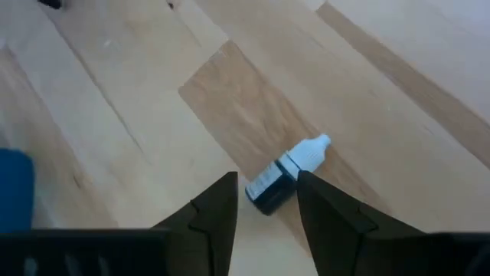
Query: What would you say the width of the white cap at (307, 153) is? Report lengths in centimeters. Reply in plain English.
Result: Looks like 1.5 centimeters.
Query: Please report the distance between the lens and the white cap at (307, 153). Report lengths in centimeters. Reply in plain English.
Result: Roughly 12.3 centimeters from the viewpoint.
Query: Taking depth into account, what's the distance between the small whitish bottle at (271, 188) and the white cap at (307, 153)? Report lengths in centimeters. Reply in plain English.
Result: Around 2.5 centimeters, point to point.
